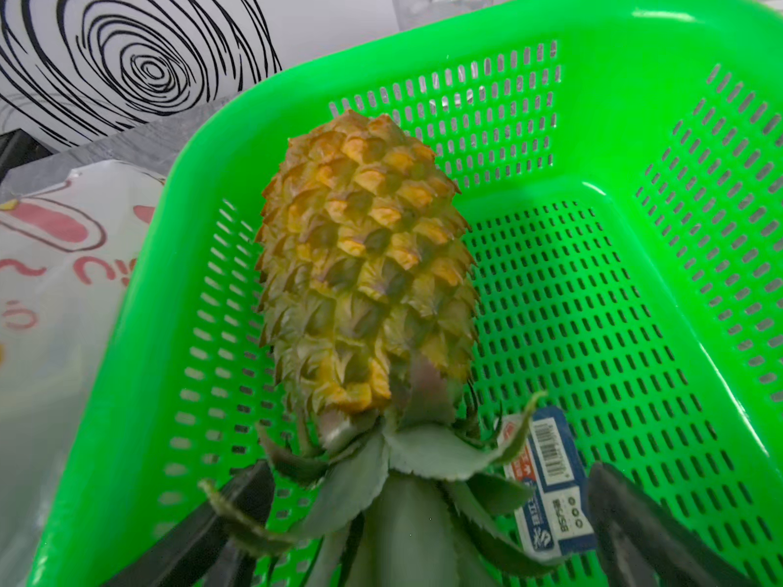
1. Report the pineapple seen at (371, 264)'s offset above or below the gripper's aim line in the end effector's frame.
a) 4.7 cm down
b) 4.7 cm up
b
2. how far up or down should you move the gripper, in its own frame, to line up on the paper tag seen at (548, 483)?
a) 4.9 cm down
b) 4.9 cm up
a
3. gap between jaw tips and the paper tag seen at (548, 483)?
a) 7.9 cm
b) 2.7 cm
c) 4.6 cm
a
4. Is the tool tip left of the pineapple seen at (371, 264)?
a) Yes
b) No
b
